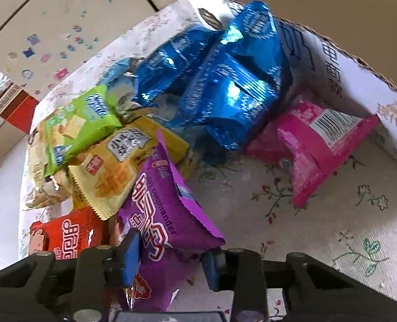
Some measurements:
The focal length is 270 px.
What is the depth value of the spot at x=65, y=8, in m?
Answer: 0.328
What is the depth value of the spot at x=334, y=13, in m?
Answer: 0.212
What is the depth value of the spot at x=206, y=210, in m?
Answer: 0.190
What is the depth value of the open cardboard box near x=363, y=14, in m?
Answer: 0.197
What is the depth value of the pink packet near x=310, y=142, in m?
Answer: 0.139
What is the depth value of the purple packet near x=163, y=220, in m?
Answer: 0.121
